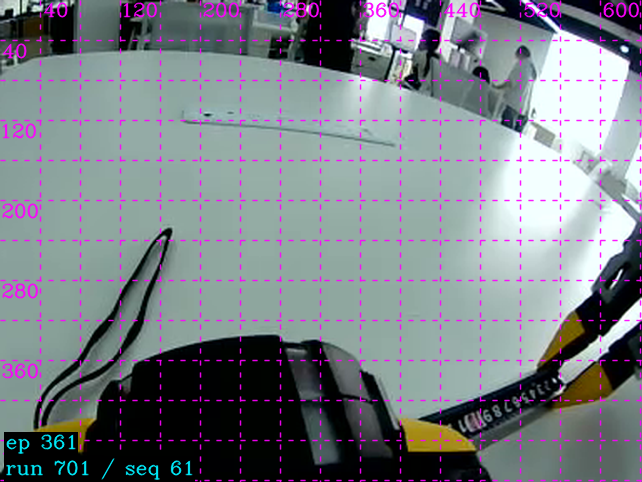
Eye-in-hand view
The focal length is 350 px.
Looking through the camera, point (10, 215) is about 0.18m away.
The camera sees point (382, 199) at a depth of 0.34m.
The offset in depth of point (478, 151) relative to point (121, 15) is -2.85m.
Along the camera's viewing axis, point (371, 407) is 0.08m out.
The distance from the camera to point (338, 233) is 0.27m.
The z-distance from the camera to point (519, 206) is 0.48m.
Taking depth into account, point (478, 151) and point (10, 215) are 0.77m apart.
